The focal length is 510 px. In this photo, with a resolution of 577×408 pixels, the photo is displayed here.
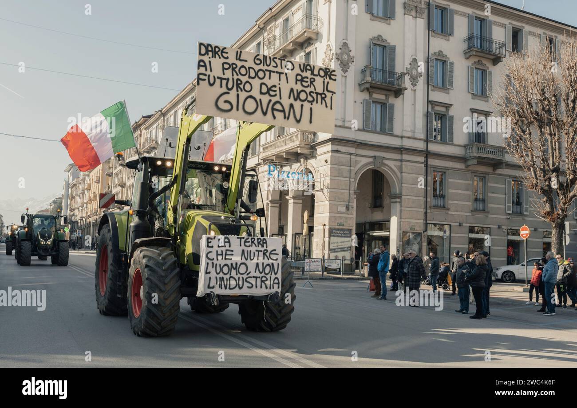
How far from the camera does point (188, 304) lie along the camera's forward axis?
11320 millimetres

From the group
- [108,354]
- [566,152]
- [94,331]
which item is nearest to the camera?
[108,354]

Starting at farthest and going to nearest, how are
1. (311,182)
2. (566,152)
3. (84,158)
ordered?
1. (311,182)
2. (566,152)
3. (84,158)

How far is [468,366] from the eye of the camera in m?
6.73

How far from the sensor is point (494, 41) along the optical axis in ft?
110

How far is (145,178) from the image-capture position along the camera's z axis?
9.41m

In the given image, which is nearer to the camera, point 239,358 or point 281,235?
point 239,358

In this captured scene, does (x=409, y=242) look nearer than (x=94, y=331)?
No

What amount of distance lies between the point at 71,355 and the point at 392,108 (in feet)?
88.5

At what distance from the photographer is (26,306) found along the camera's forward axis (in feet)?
36.3

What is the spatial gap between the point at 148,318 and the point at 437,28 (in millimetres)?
30369

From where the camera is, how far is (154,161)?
955 centimetres

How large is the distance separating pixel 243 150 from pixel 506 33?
104 ft

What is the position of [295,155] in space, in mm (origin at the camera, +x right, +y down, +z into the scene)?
(455, -3017, 31641)

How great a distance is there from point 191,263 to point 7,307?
5.56 meters

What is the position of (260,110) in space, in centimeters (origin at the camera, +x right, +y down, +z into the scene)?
(-45, -147, 809)

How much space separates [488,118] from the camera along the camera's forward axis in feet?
112

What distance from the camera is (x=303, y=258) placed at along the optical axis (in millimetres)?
28703

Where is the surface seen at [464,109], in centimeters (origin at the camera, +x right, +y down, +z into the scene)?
(1146, -616, 3312)

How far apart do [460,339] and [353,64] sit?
2288 centimetres

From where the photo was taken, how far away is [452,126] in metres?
32.4

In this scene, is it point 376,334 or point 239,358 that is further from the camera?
point 376,334

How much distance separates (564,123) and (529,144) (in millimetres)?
1560
